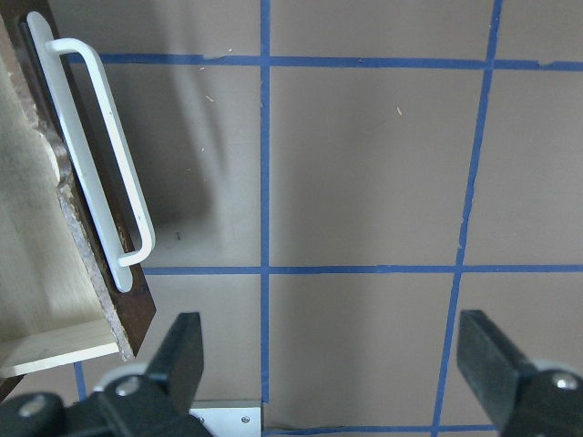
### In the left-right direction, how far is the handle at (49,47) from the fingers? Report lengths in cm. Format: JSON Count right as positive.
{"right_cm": -18.2}

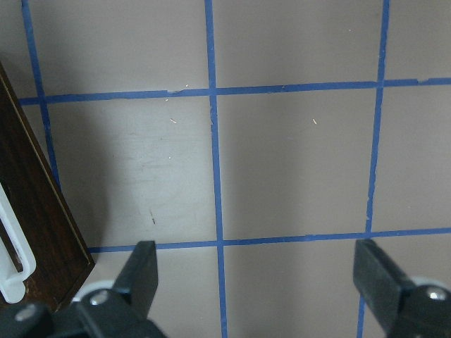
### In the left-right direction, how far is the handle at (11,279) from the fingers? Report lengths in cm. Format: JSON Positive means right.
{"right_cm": -24.6}

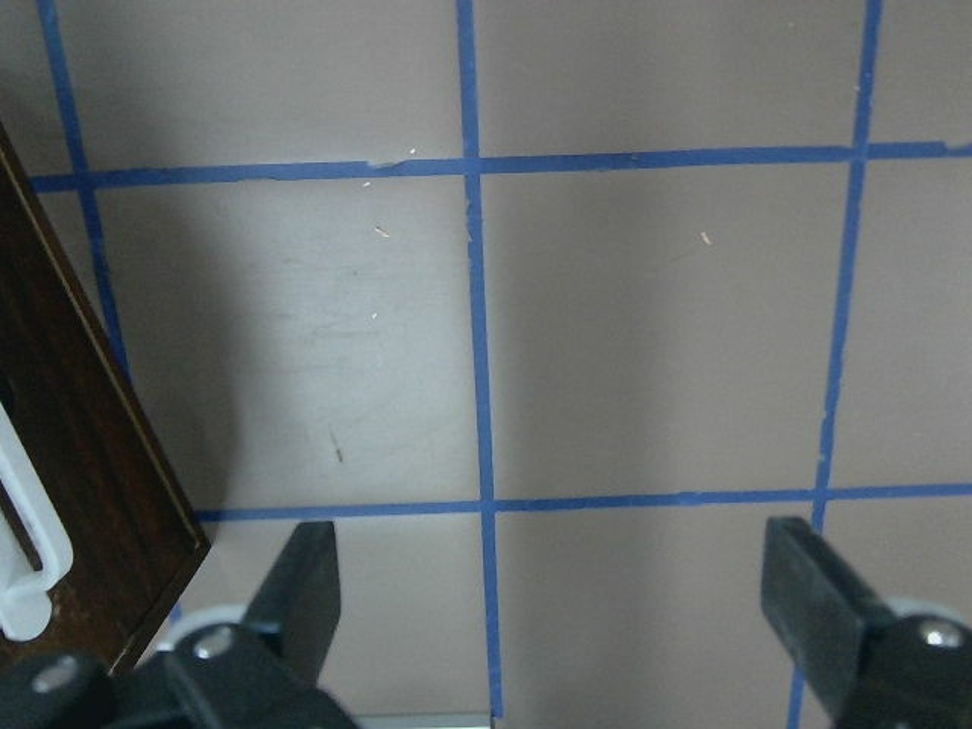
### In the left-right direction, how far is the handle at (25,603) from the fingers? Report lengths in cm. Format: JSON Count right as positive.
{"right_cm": -23.9}

